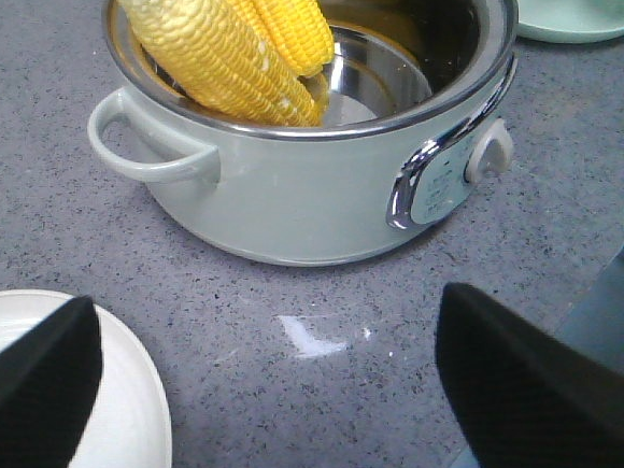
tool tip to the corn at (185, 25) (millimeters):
143
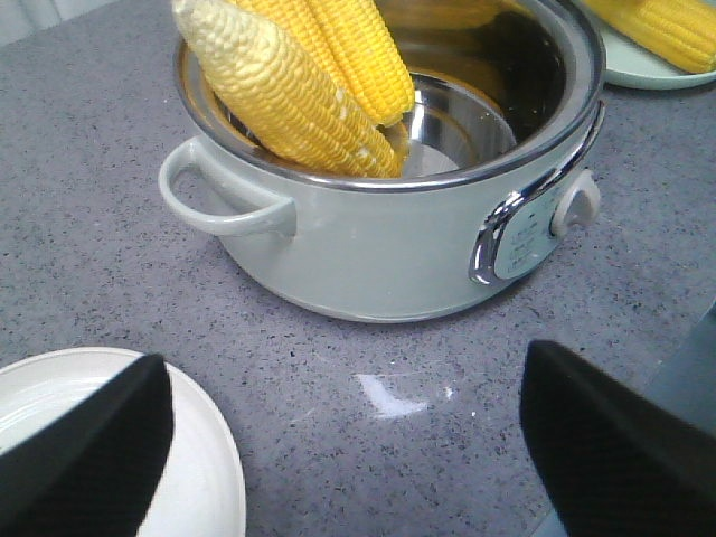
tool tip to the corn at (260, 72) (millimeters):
143
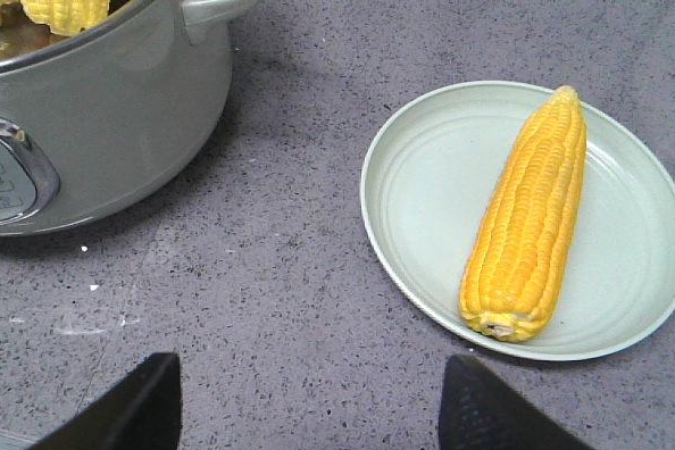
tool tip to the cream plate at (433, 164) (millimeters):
279
